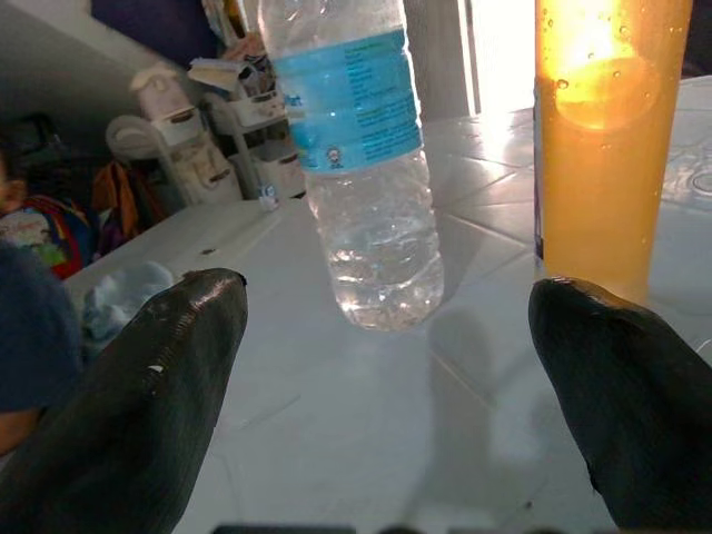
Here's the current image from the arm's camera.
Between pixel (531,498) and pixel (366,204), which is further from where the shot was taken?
Pixel (366,204)
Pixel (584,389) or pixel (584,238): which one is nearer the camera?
Pixel (584,389)
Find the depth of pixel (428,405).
Approx. 7.7 inches
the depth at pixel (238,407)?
Approx. 8.6 inches
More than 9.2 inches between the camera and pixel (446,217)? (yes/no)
Yes
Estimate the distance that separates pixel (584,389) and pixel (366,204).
Approx. 5.8 inches
